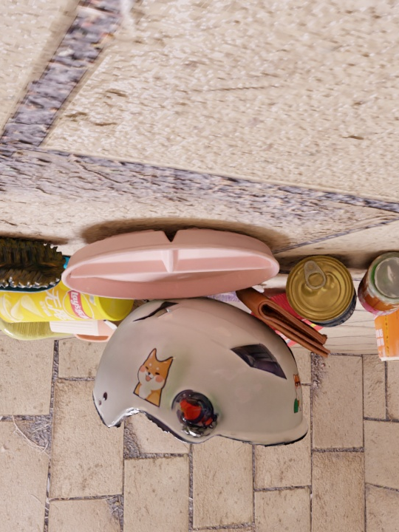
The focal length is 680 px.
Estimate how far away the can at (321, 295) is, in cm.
81.0
